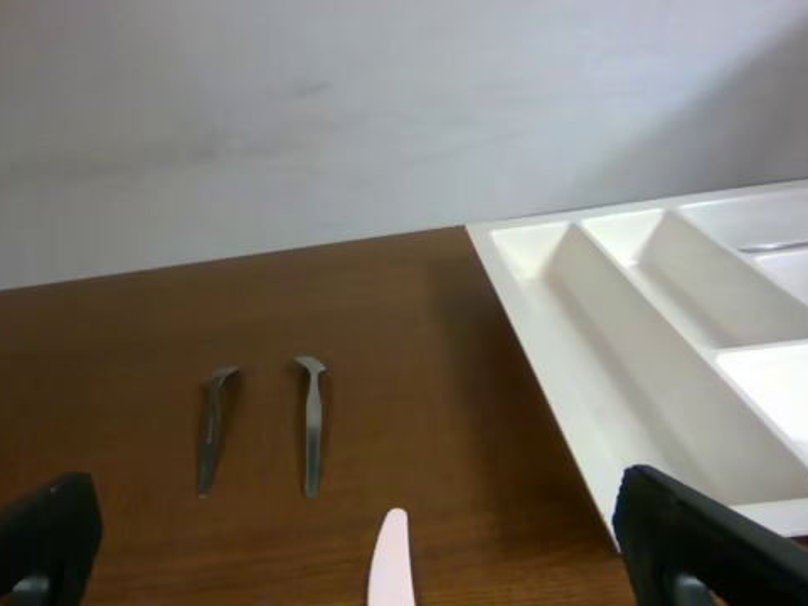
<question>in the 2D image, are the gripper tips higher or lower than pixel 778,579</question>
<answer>Higher.</answer>
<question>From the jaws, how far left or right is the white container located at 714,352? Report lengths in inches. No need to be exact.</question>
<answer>8 inches right.</answer>
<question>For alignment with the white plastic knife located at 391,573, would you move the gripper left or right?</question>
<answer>Right.</answer>
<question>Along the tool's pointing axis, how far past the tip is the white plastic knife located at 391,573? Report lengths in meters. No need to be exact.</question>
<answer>0.11 meters.</answer>
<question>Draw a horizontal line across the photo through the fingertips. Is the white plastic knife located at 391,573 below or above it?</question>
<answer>Below.</answer>
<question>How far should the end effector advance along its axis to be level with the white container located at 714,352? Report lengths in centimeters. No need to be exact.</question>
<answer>19 centimeters.</answer>
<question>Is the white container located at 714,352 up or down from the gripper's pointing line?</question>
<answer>Down.</answer>
